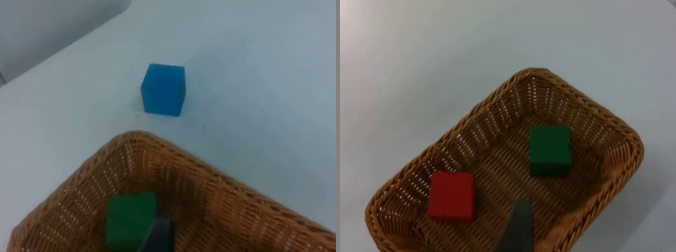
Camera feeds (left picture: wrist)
Q1. Is the camera closer to the basket at (230, 181) than to the blue cube at (163, 88)?
A1. Yes.

Q2. Does the green cube at (128, 223) fall at a range of less than 500mm from the camera?
A2. Yes.

Q3. I'd like the distance from the camera to pixel (231, 120).
A3. Approximately 537mm.

Q4. Looking at this photo, is pixel (21, 5) or pixel (114, 3) farther from where the picture was taken?
A4. Pixel (114, 3).

Q5. What's the camera's distance to pixel (116, 71)?
A5. Approximately 626mm.

Q6. What distance separates pixel (148, 210) from the camera?
A6. Approximately 385mm.

Q7. what is distance of pixel (217, 38) to the camera
A7. Approximately 661mm.

